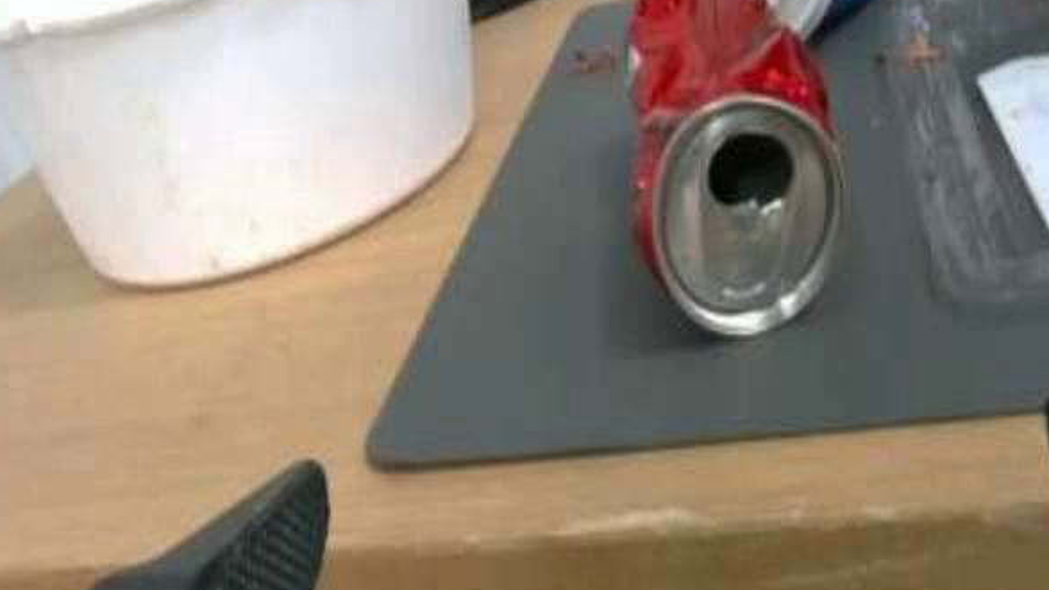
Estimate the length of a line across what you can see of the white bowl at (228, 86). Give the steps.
True span: about 18.7 cm
Opposite edges: (31, 155), (467, 5)
Span in pixels = sqrt((467 - 31)^2 + (155 - 5)^2) = 461 px
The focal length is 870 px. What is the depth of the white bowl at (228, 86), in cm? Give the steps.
Distance = focal length * true span / span in pixels = 870 * 18.7 / 461 = 35.3 cm
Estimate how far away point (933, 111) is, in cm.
32.8
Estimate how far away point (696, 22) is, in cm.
30.6
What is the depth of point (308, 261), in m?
0.371
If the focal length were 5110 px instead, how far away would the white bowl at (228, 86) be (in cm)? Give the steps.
Distance = focal length * true span / span in pixels = 5110 * 18.7 / 461 = 207.3 cm
